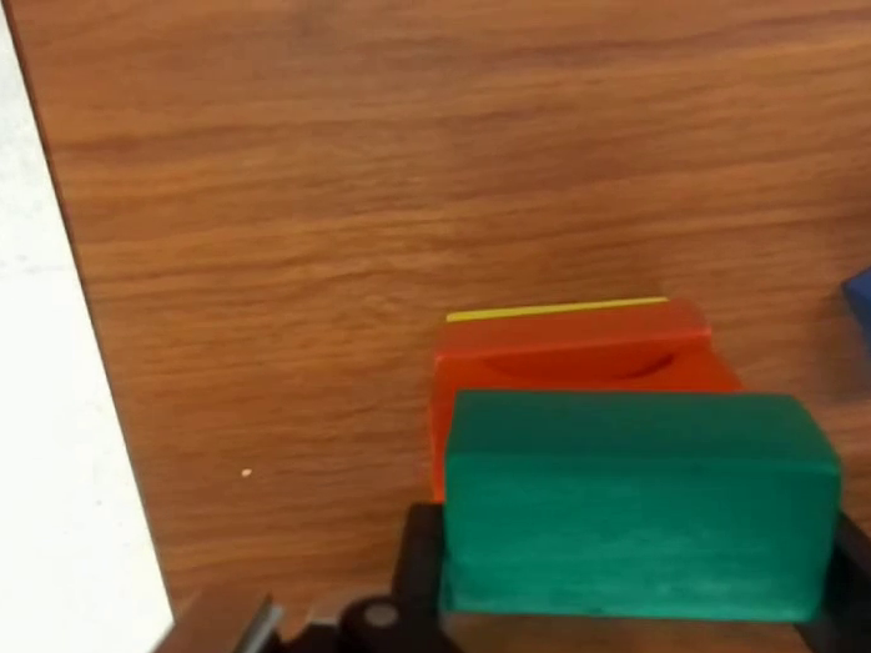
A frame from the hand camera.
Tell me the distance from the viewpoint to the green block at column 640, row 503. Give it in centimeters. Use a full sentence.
The estimated depth of the green block at column 640, row 503 from the camera is 14.2 cm.
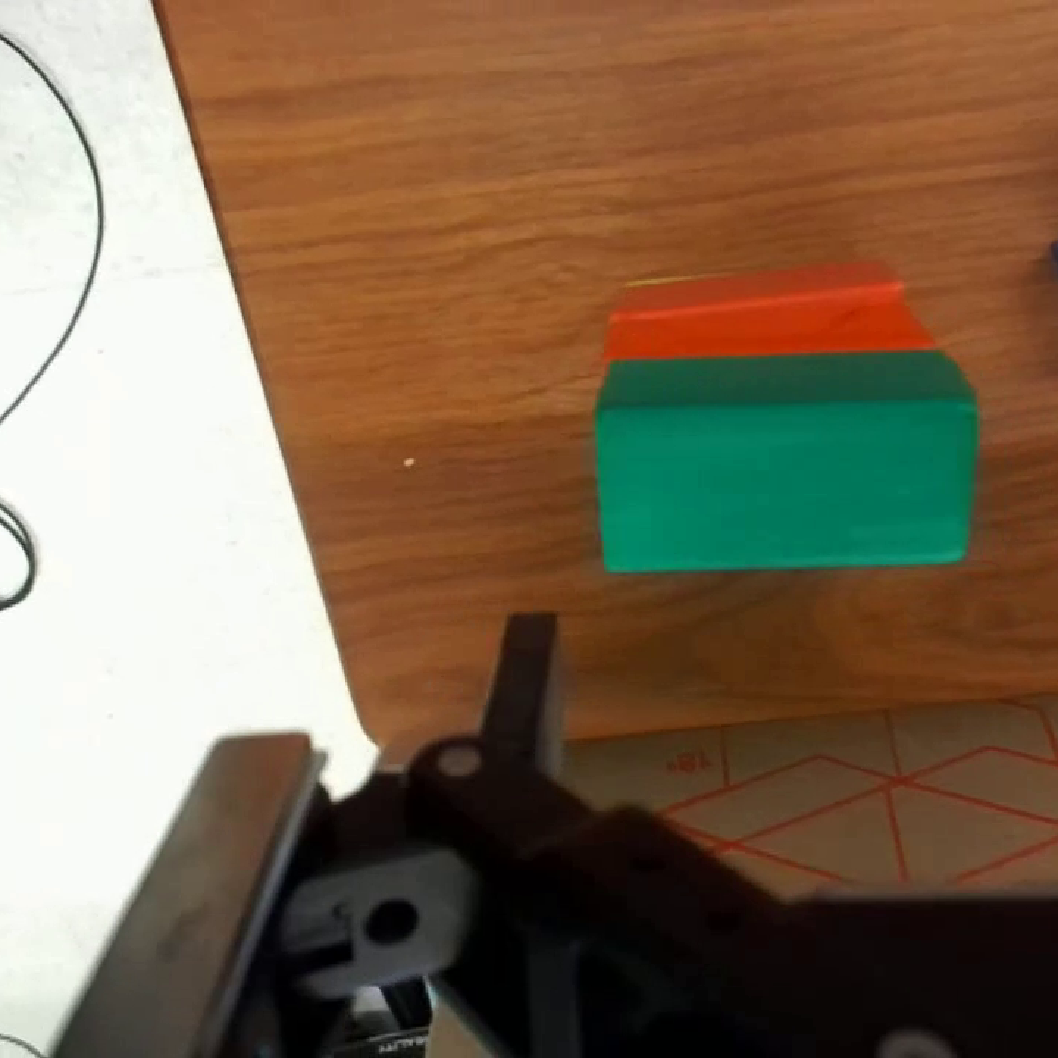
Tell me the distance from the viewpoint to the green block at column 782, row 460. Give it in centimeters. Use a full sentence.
The estimated depth of the green block at column 782, row 460 from the camera is 17.3 cm.
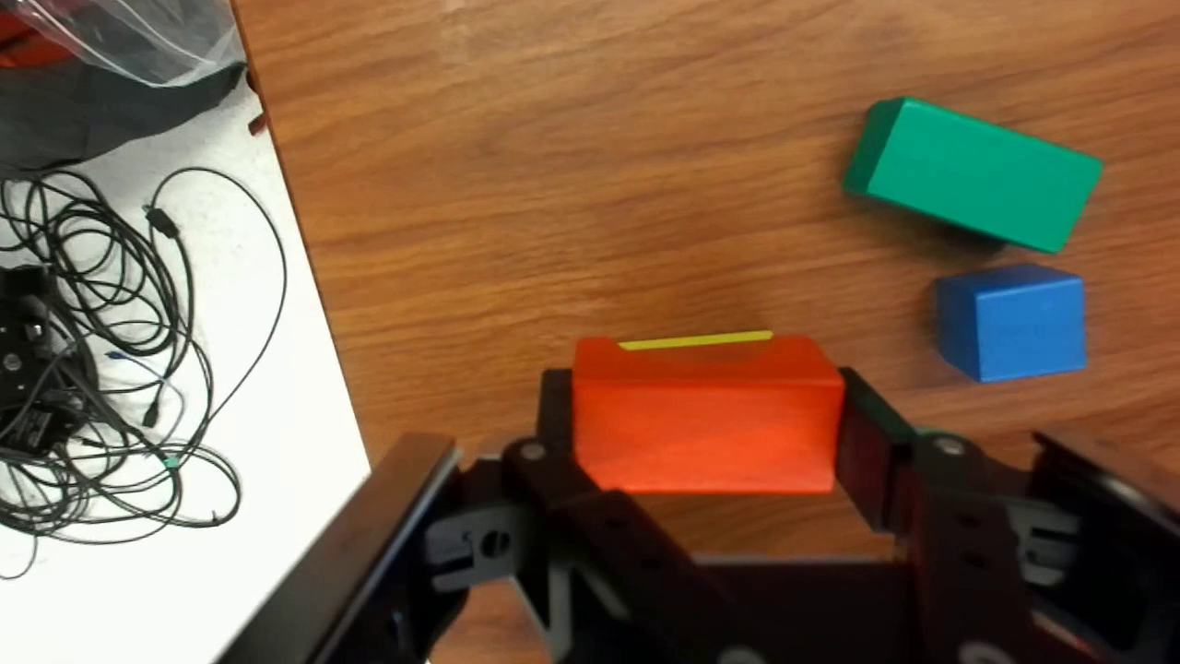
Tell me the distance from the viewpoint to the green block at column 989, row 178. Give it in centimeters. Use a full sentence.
The estimated depth of the green block at column 989, row 178 from the camera is 19.6 cm.
